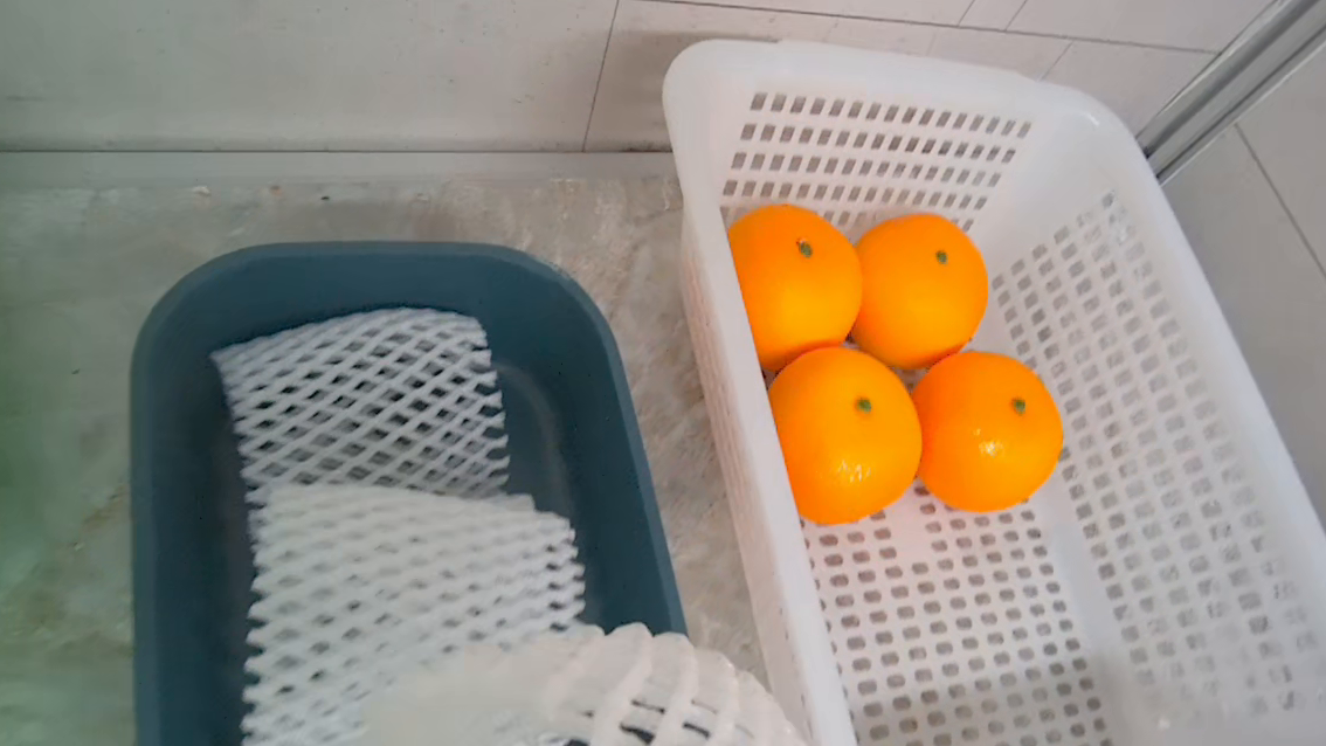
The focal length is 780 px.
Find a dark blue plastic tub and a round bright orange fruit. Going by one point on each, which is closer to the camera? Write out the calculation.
Dark blue plastic tub: at (261, 290), depth ≈ 27.8 cm
Round bright orange fruit: at (986, 407), depth ≈ 34.8 cm
Comparison: 27.8 < 34.8
Answer: dark blue plastic tub
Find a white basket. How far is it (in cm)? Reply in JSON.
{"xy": [1086, 690], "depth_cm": 38.2}
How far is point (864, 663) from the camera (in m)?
0.352
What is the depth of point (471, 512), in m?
0.282
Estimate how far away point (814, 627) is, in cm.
24.5
